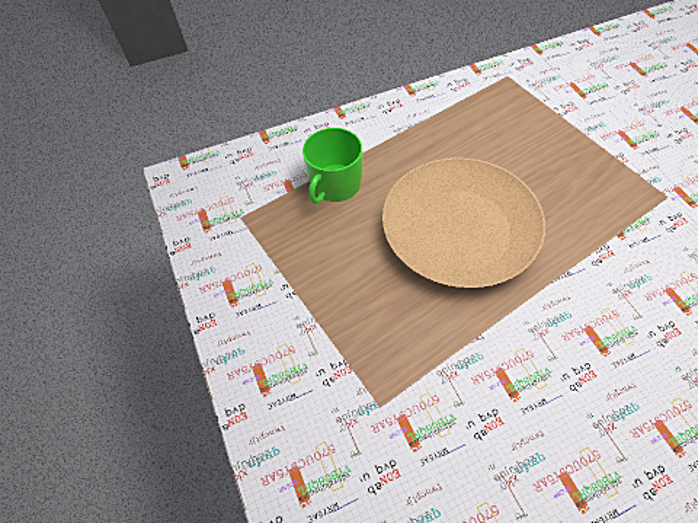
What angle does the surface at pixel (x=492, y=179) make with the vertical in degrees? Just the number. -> 55
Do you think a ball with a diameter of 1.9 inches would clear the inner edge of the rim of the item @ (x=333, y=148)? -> Yep
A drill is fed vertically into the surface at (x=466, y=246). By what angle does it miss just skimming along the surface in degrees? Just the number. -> 90
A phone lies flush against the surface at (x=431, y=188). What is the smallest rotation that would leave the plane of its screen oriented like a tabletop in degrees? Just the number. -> 30
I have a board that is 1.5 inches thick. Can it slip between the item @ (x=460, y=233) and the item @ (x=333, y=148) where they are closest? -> Yep
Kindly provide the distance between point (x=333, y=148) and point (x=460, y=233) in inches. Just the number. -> 10.7
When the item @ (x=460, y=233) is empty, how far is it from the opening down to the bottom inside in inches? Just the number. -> 1.3
